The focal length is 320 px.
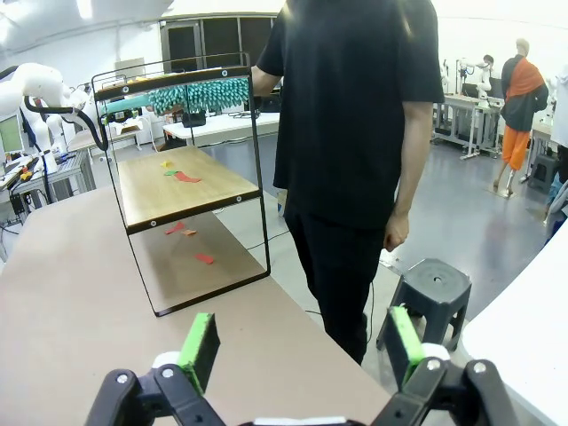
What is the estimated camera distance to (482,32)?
4215 millimetres

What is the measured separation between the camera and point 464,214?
97.30 inches

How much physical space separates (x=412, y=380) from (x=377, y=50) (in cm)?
58.0

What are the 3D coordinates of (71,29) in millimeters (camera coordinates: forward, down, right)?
(4088, -3493, -3874)

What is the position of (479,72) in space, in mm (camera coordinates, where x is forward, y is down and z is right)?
(4162, -2467, 3223)

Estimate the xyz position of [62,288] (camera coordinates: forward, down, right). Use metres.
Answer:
(0.532, 0.137, -0.454)

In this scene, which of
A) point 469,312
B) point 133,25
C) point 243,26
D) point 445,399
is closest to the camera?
point 445,399

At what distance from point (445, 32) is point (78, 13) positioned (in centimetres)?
658.7

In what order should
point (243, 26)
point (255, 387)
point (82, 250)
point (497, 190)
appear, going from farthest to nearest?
point (243, 26) → point (497, 190) → point (82, 250) → point (255, 387)

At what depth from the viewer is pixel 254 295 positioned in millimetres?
511

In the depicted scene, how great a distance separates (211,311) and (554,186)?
2.674m

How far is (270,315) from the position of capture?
0.467 metres

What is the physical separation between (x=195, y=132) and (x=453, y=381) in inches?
78.27

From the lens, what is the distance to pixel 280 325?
45.0 cm

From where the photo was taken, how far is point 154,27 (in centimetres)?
511.0

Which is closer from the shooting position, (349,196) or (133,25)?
(349,196)

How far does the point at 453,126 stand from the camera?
4.250 m

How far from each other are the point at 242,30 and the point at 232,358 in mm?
7178

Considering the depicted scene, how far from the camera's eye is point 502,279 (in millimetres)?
1681

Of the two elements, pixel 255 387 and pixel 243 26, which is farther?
pixel 243 26

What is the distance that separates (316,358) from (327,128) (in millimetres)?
444

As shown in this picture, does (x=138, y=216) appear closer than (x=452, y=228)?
Yes

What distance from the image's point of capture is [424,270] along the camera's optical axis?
1208mm
